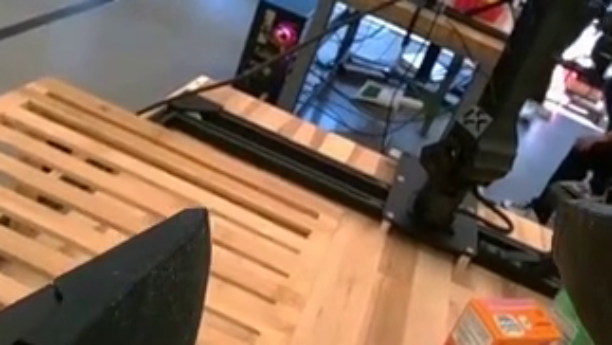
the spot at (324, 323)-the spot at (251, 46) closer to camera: spot at (324, 323)
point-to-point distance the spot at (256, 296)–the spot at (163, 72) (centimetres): 254.8
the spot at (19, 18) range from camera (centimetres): 273.9
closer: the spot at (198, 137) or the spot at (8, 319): spot at (8, 319)
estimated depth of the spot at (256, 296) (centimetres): 35.5
